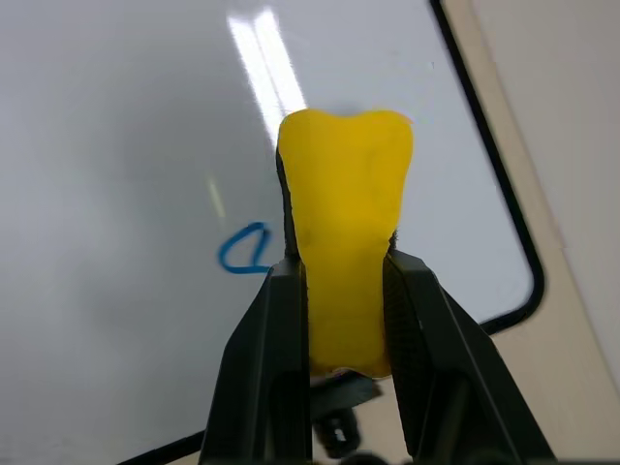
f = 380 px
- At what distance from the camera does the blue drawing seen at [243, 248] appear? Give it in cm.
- 12.4 cm.
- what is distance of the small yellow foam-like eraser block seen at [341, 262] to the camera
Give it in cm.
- 9.1 cm.
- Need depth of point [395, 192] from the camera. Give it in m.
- 0.095 m.
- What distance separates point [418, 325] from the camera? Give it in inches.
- 2.7 in.
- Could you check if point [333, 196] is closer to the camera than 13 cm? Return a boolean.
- True
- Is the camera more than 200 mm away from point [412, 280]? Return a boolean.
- False
